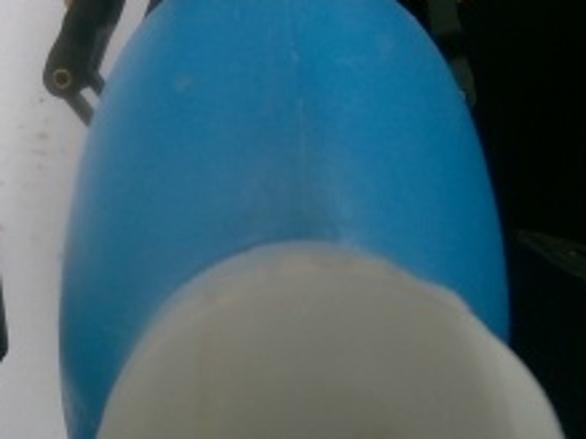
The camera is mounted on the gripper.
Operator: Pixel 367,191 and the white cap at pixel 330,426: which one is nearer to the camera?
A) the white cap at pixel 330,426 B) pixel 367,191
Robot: A
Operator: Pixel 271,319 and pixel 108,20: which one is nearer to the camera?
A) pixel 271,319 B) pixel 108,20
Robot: A
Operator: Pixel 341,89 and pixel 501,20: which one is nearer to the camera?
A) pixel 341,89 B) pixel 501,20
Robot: A
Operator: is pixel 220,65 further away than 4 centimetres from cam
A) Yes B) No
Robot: A
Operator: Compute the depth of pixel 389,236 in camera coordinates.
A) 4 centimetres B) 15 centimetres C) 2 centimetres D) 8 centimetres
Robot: D
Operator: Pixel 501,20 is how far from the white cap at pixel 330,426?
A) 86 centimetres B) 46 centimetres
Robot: B
